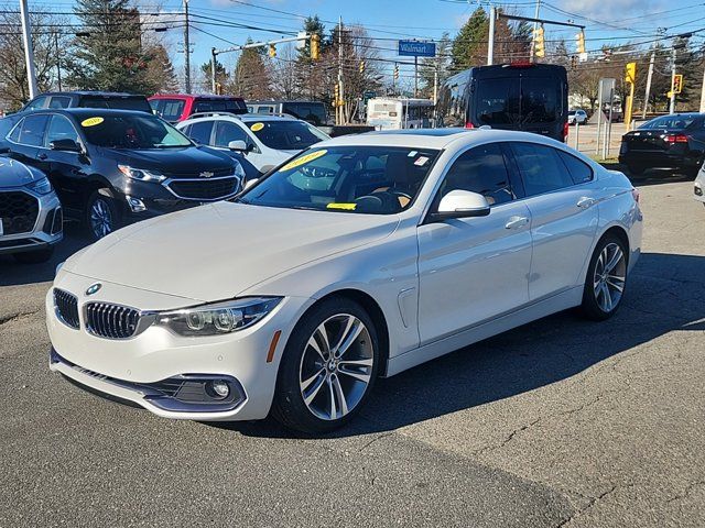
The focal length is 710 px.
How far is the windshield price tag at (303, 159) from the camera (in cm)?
527.1
